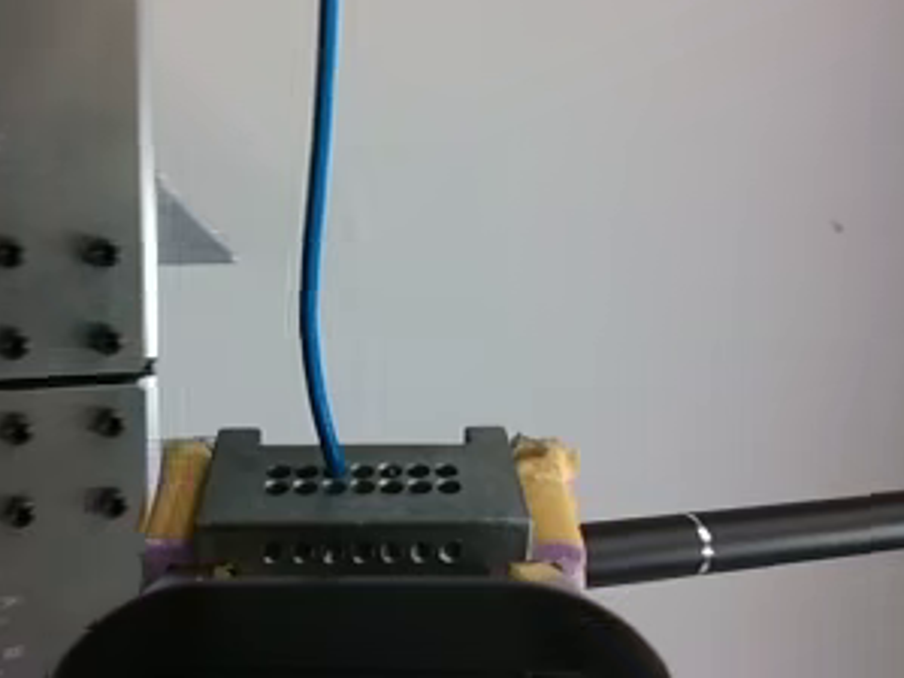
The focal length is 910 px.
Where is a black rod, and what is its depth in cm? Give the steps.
Position in the image: (699, 543)
Opposite edges: (786, 505), (791, 560)
Size in pixels = √((791 - 786)² + (560 - 505)²) = 55 px
Physical size ≈ 2.6 cm
Distance from the camera = focal length × physical size / size in pixels = 910 × 2.6 / 55 = 43.0 cm
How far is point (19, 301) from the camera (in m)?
0.305
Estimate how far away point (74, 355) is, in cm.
31.3
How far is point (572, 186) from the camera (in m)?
0.600
